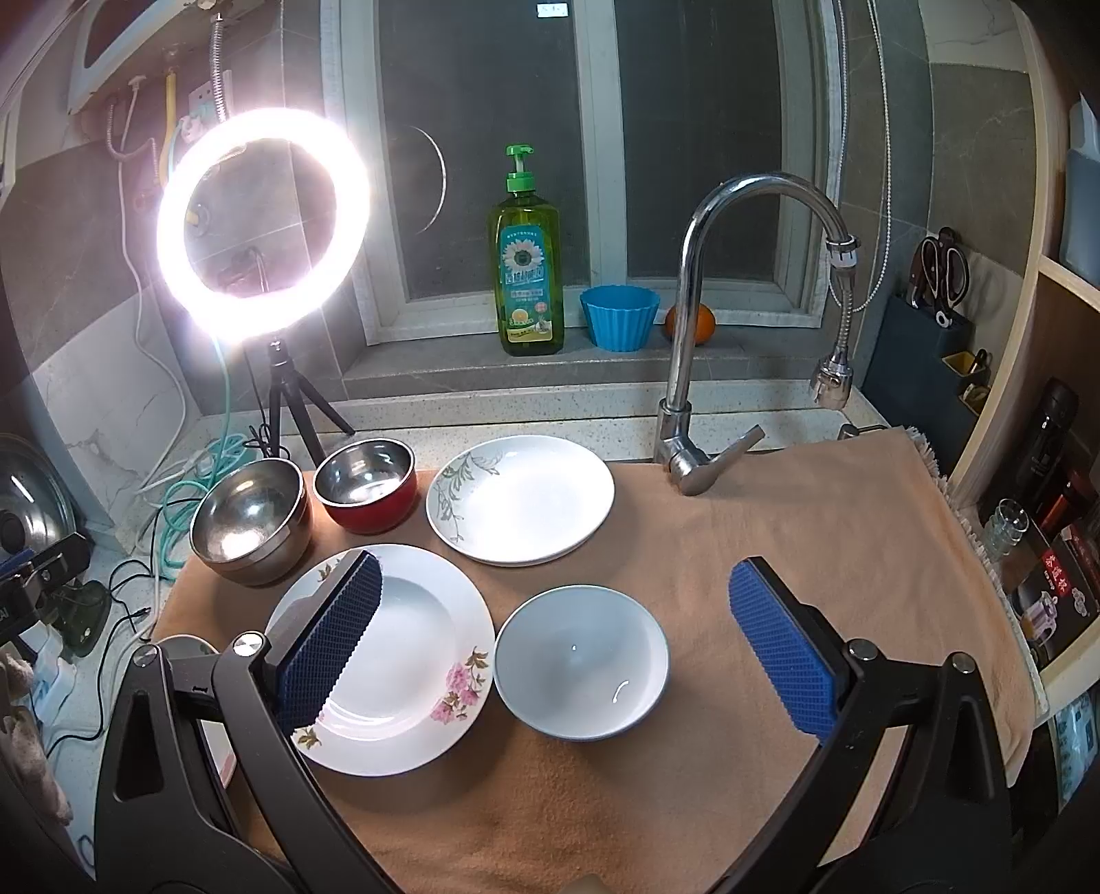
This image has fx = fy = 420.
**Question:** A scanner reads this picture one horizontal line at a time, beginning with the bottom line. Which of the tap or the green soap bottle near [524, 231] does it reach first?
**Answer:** The tap.

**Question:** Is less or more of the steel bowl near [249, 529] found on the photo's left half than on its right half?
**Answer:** More.

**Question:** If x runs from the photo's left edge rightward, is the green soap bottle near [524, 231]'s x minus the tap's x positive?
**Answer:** No.

